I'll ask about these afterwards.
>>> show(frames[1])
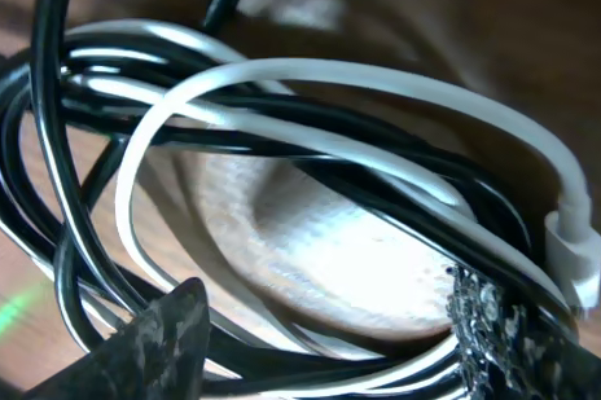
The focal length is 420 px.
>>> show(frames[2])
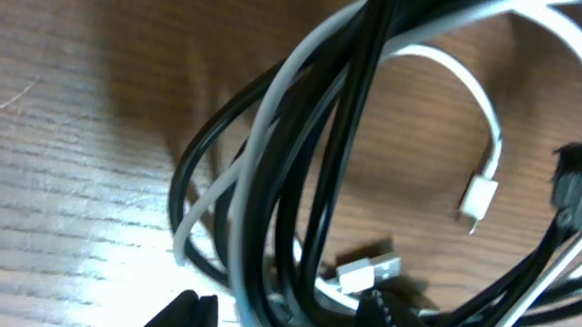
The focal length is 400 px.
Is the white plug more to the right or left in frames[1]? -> right
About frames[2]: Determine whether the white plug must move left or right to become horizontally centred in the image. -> left
